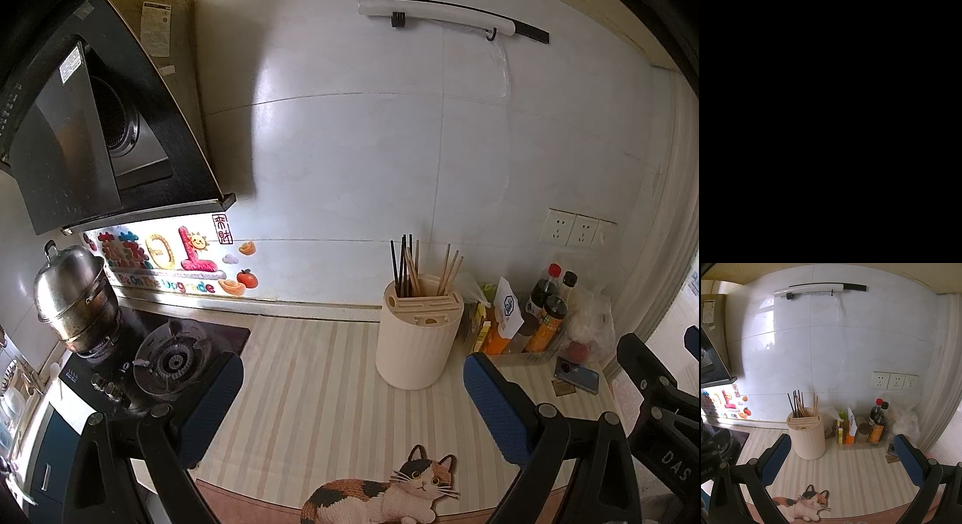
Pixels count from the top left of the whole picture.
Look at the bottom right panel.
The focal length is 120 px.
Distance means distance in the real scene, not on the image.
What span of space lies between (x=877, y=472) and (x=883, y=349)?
0.511 m

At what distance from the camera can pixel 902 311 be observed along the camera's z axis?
345 mm

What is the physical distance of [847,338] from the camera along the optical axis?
419 mm

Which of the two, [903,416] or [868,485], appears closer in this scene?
[868,485]

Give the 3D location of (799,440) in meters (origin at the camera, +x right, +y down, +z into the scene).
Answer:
(-0.119, 0.168, 0.413)

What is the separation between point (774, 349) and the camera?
1.419ft

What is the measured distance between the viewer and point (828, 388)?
0.526 metres

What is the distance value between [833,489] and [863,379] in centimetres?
46.4

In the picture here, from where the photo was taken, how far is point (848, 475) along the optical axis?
41.5 centimetres

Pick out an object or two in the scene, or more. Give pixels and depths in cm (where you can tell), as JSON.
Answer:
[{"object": "plastic bag", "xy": [905, 421], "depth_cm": 46.9}, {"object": "clear tray", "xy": [866, 446]}]

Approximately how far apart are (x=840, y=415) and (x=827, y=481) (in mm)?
288

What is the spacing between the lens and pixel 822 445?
479mm

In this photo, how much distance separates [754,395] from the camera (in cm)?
54.2

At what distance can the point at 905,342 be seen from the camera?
1.359 ft

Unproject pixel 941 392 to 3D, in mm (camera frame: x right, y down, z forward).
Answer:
(486, -13, 387)

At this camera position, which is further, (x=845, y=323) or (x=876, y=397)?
(x=876, y=397)

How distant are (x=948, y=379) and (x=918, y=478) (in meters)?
0.552
